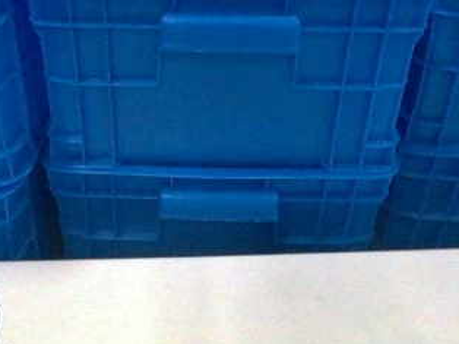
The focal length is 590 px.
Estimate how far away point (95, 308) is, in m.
0.441
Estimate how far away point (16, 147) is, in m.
0.471
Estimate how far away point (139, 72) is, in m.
0.464
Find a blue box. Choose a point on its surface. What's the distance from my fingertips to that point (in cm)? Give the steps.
Where the fingertips would meet: at (242, 289), depth ≈ 10.0 cm
Blue box: at (234, 73), depth ≈ 46.3 cm
Ahead = object depth - fingertip depth = 46.3 - 10.0 = 36.3 cm
Right of the fingertips ≈ 2.5 cm
Down from the fingertips ≈ -8.7 cm
Straight-line distance = sqrt(ahead^2 + right^2 + down^2) = sqrt(36.3^2 + 2.5^2 + (-8.7)^2) = 37.4 cm
